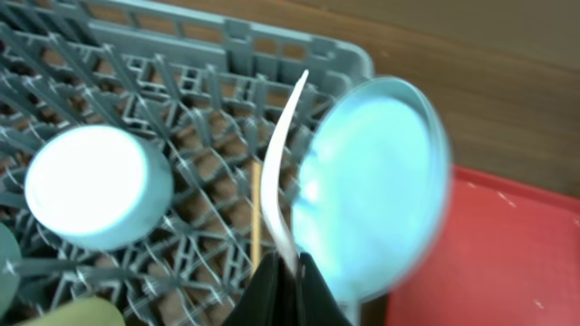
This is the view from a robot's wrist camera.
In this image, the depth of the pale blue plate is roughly 25.3 centimetres.
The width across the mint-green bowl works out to 11.6 centimetres.
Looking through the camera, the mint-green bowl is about 24.6 centimetres away.
